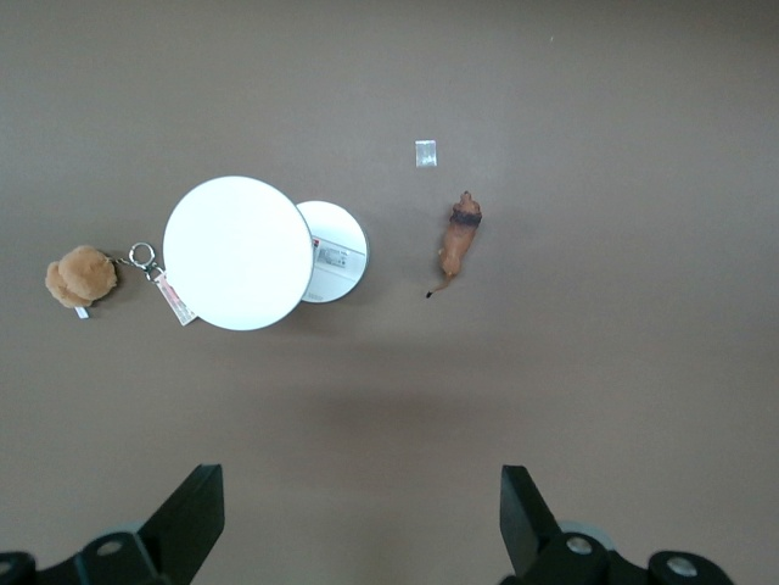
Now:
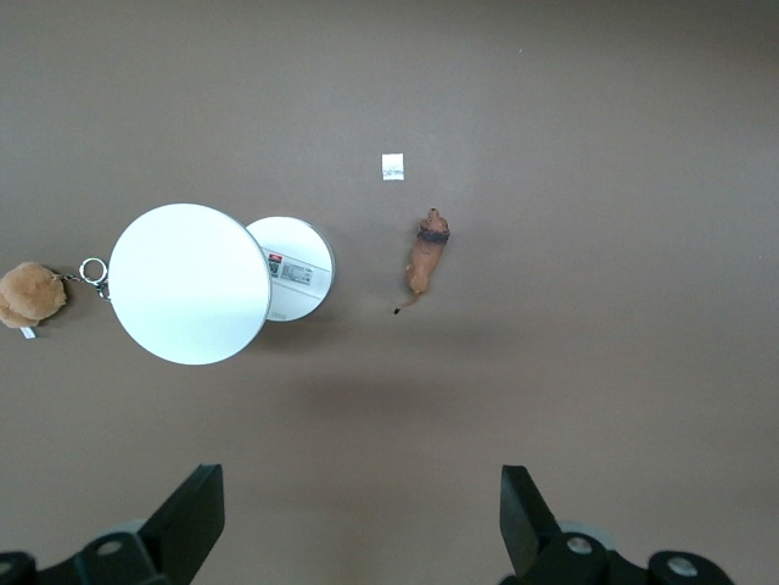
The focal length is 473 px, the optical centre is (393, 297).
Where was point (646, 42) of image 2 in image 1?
[679, 26]
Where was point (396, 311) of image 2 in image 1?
[428, 295]
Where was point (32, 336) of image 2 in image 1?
[85, 317]
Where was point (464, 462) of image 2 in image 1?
[494, 445]
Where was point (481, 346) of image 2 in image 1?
[511, 330]
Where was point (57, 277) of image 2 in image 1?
[109, 260]
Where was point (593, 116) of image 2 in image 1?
[624, 102]
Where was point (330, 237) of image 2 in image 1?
[365, 222]
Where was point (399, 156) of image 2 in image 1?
[432, 143]
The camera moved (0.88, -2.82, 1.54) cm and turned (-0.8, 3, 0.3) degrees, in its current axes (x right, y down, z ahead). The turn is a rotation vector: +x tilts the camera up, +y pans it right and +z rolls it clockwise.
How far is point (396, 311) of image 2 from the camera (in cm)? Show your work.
In image 1: (428, 295)
Lens distortion: small
With the camera's turn undone = (428, 295) rotated by (0.8, -3, -0.3) degrees = (403, 288)
Disparity in y = 288 - 311 = -23 px
Pixels from centre = 288 - 297 = -9 px
Depth = (focal length * move down - pixels from centre * move ahead) / disparity = (473 * (-2.82) - (-9) * 1.54) / (-23) = (-1333.86 - (-13.86)) / (-23) = -1320 / (-23) = 57.4 cm
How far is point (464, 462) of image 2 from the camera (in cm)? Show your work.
In image 1: (494, 445)
Lens distortion: small
With the camera's turn undone = (494, 445) rotated by (0.8, -3, -0.3) degrees = (469, 436)
Disparity in y = 436 - 462 = -26 px
Pixels from centre = 436 - 297 = 139 px
Depth = (focal length * move down - pixels from centre * move ahead) / disparity = (473 * (-2.82) - 139 * 1.54) / (-26) = (-1333.86 - 214.06) / (-26) = -1547.92 / (-26) = 59.5 cm
